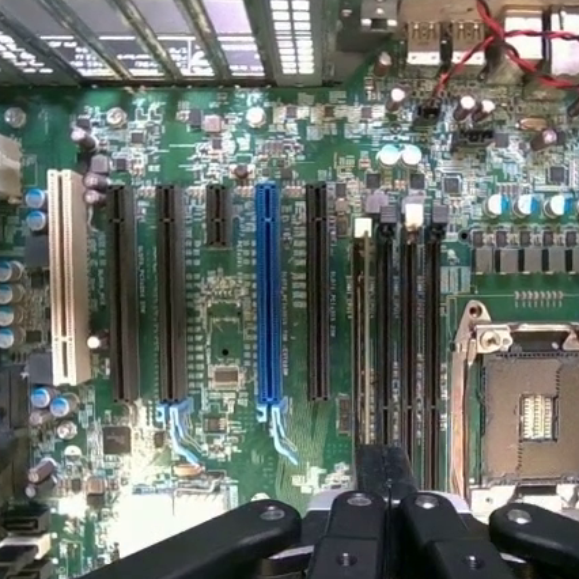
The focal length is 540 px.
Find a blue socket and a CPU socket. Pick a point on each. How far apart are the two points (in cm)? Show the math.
Blue socket: at (267, 296), depth ~ 21.8 cm
CPU socket: at (536, 412), depth ~ 23.1 cm
Offset across the image ~ 12.5 cm
Depth offset = 23.1 - 21.8 = 1.3 cm
Straight-line distance = sqrt(offset across the image**2 + depth offset**2) = sqrt(12.5**2 + 1.3**2) = 12.6 cm
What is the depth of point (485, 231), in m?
0.228
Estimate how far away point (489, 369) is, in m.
0.228
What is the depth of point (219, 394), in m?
0.228
